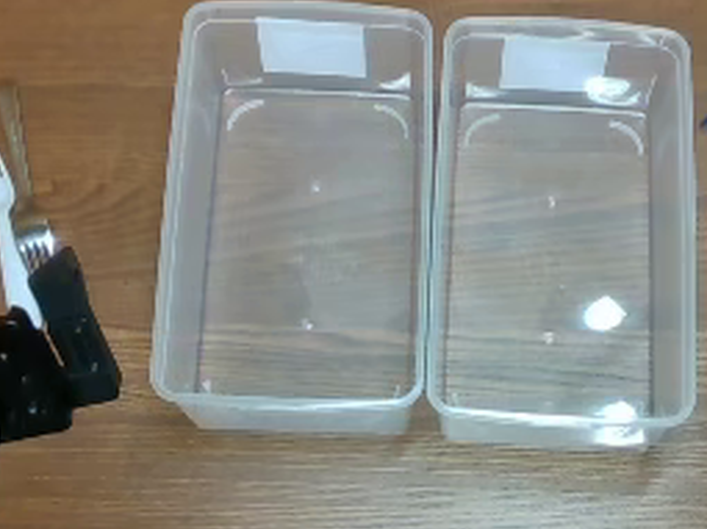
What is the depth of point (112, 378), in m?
0.597
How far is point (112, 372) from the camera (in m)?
0.595
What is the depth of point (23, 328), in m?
0.551
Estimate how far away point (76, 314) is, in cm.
57.9
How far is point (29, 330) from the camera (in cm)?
55.6
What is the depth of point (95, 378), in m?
0.596
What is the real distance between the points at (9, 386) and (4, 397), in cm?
0.7
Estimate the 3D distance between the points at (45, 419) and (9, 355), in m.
0.038
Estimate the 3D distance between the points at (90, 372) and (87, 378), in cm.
0.4
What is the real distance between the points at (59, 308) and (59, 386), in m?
0.035
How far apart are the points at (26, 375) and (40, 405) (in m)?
0.018
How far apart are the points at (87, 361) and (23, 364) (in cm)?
3.4
